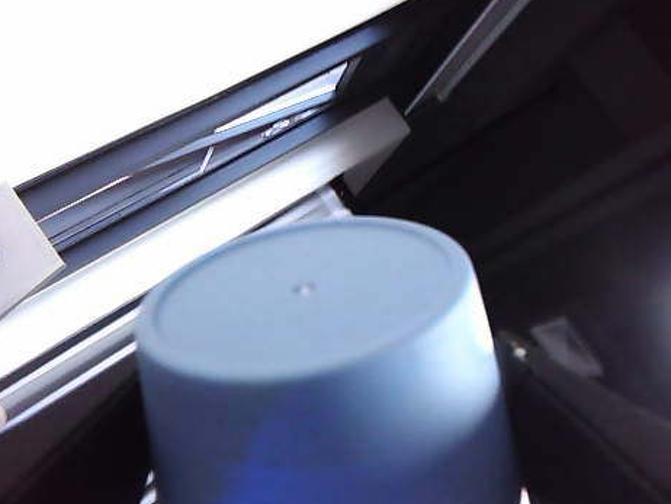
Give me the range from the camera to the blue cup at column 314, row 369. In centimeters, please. 9.1
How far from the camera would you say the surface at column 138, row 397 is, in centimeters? 11.4
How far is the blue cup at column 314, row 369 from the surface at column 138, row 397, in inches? 1.5
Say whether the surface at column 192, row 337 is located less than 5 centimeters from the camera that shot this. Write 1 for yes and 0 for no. 0
